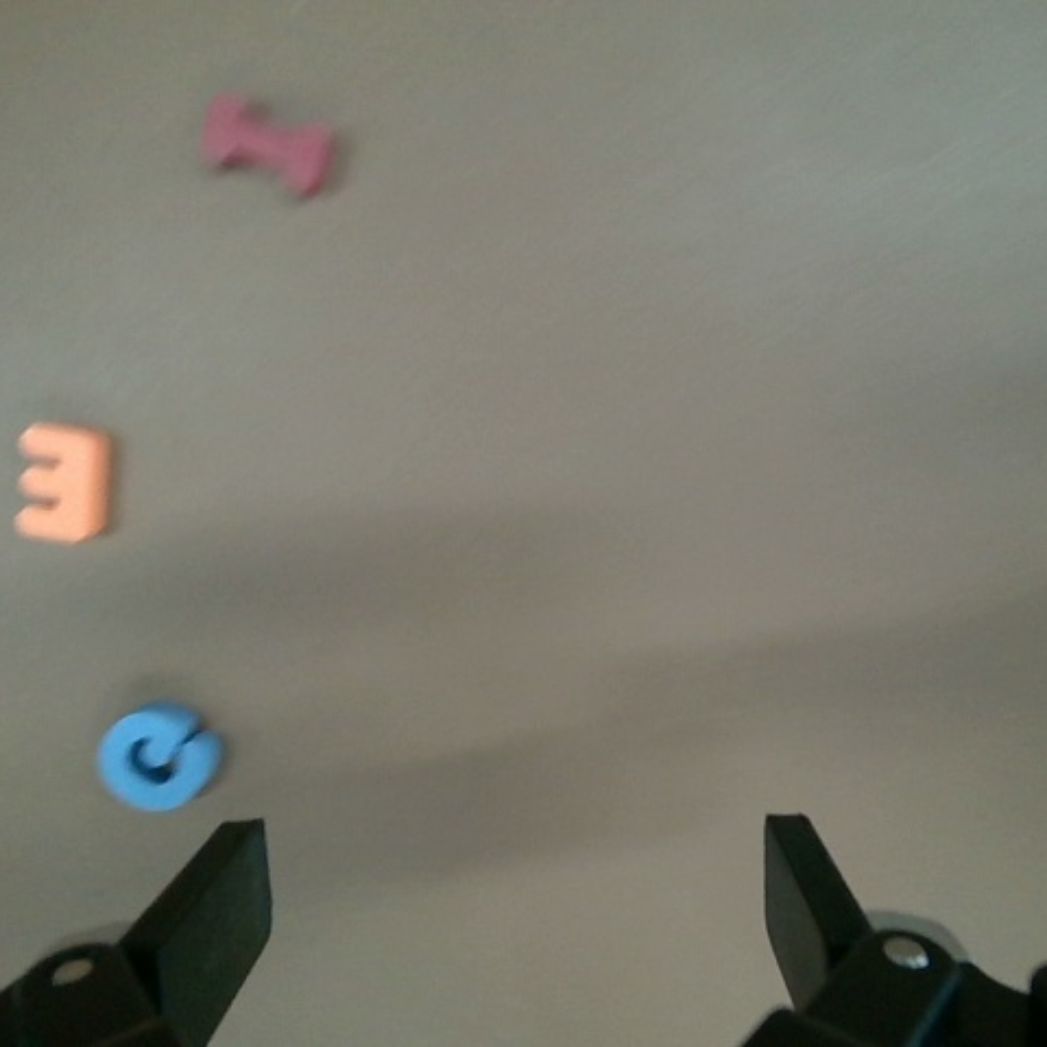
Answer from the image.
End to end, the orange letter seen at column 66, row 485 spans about 0.033 meters.
